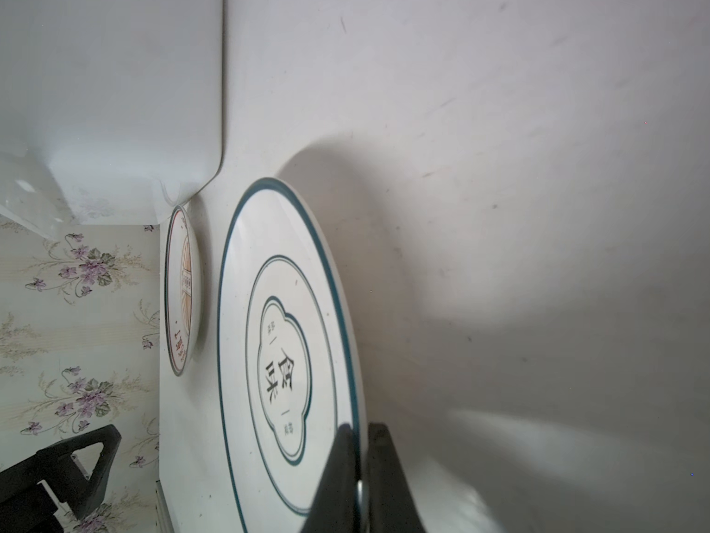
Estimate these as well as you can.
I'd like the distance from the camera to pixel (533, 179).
about 2.8 inches
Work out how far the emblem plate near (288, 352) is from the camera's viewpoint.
about 6.1 inches
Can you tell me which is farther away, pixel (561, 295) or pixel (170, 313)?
pixel (170, 313)
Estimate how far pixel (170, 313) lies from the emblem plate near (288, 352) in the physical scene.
about 13.5 inches
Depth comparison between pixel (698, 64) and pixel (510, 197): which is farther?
pixel (510, 197)
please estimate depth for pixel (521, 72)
about 2.9 inches
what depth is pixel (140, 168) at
about 9.8 inches
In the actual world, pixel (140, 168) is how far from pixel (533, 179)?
about 11.0 inches
